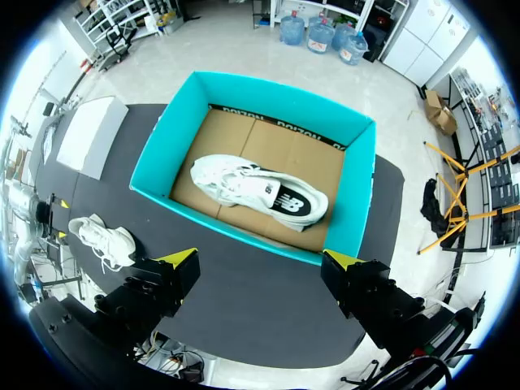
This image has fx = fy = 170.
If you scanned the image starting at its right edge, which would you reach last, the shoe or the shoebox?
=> The shoe
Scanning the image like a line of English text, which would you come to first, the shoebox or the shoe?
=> The shoe
